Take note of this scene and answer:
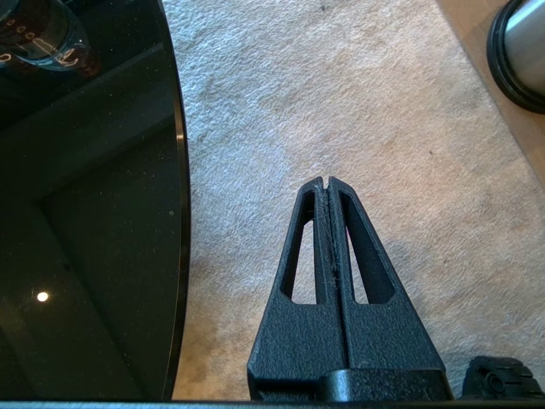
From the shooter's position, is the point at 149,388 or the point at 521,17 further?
the point at 521,17

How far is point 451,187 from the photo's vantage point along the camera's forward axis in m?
0.644

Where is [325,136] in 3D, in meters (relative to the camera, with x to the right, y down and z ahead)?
(0.093, -0.120, 0.656)

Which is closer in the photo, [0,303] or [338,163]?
[0,303]

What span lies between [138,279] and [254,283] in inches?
17.92

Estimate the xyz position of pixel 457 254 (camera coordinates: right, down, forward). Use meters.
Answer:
(0.328, 0.089, 0.639)

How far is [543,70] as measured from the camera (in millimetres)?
581

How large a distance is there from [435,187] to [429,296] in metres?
0.193

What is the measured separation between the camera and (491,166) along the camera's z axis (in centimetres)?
64.3

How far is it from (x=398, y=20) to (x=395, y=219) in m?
0.361

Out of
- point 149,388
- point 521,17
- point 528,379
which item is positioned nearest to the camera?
point 149,388

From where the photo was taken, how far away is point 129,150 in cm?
21.0

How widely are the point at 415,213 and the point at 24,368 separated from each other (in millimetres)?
588

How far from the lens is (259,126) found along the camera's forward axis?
0.661 meters

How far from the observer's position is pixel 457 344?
632mm

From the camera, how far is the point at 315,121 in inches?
25.89

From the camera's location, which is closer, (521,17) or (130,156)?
(130,156)

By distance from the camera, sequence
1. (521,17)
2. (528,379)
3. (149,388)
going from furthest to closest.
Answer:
(521,17), (528,379), (149,388)

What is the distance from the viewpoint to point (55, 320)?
0.213 metres

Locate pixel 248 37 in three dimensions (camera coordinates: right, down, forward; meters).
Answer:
(-0.043, -0.296, 0.669)

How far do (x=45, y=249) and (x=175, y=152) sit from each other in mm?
93

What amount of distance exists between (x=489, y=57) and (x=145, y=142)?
2.225 ft

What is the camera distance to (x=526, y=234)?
25.01 inches
